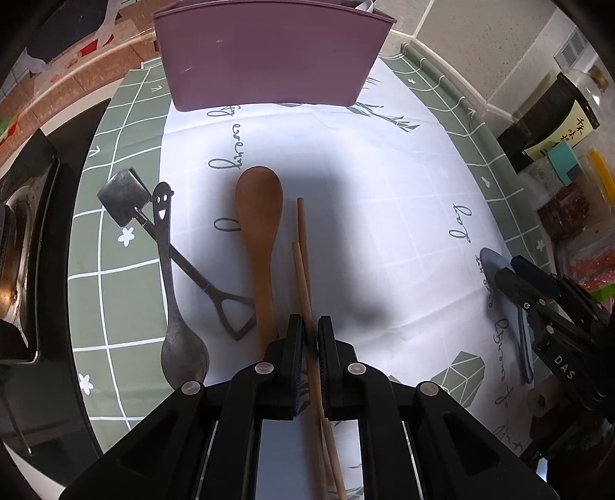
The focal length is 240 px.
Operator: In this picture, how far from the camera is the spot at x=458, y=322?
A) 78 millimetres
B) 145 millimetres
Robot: B)
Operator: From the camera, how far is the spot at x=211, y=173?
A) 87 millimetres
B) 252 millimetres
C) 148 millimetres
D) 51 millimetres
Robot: C)
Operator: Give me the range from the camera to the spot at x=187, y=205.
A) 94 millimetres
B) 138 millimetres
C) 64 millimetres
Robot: B)
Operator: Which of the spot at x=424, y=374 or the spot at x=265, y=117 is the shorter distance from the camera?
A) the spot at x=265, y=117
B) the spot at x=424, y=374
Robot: B)
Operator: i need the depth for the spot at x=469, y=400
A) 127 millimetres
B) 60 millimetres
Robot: A)
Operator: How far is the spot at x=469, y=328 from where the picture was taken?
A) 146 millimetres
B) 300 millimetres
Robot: A)
